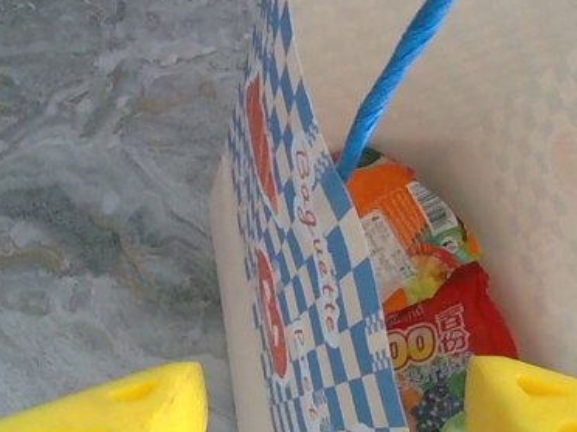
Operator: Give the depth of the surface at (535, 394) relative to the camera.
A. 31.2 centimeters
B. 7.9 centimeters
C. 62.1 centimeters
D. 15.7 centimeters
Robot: B
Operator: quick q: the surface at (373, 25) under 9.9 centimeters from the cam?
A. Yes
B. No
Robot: B
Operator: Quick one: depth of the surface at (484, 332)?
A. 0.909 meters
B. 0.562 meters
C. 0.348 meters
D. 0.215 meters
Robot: C
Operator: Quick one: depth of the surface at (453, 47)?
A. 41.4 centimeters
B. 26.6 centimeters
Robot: B
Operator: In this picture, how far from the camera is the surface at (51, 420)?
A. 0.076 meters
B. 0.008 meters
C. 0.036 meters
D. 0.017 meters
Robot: A
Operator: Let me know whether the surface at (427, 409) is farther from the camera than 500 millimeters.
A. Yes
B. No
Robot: B
